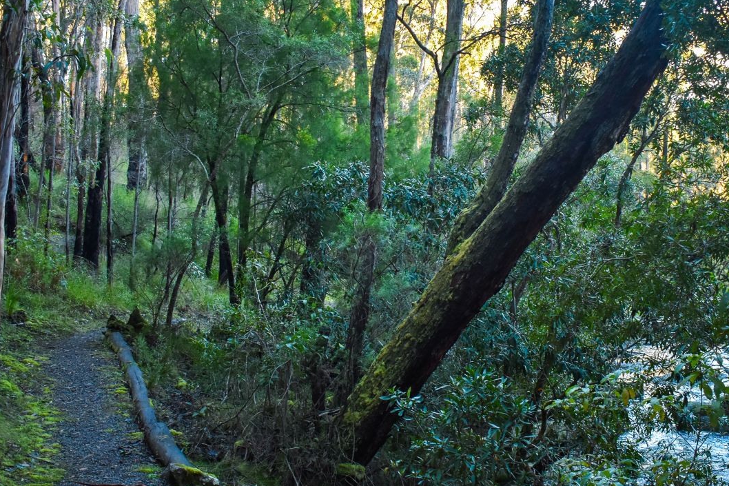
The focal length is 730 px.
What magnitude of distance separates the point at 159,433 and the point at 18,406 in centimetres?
206

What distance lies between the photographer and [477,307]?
726cm

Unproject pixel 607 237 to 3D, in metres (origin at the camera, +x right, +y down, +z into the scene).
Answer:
(2.52, -0.06, 7.50)

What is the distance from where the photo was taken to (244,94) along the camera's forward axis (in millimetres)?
14468

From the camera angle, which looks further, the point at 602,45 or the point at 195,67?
the point at 195,67

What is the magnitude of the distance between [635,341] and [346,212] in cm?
416

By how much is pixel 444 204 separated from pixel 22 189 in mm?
12704

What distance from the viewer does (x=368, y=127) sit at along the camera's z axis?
50.7ft

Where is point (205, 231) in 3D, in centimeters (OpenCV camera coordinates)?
(-325, -24, 1526)

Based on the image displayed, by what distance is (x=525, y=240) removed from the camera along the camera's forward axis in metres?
6.99

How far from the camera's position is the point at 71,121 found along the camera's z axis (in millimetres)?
17113

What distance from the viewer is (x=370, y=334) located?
866 cm

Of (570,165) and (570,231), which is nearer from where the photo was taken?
(570,165)

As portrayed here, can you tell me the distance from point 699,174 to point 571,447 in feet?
10.5

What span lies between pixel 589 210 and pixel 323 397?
3.75 meters

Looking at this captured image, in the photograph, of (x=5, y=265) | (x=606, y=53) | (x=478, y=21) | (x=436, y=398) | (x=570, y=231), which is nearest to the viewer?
(x=436, y=398)

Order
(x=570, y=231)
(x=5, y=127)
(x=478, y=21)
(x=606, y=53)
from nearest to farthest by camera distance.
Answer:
(x=5, y=127) < (x=570, y=231) < (x=606, y=53) < (x=478, y=21)

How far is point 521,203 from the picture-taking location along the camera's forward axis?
6907 mm

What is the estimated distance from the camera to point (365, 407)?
7.43 meters

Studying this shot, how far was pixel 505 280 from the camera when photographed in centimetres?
792

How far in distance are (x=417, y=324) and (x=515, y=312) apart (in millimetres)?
1986

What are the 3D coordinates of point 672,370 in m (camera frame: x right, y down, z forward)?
(2.17, 0.90, 5.12)

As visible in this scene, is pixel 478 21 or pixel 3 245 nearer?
pixel 3 245
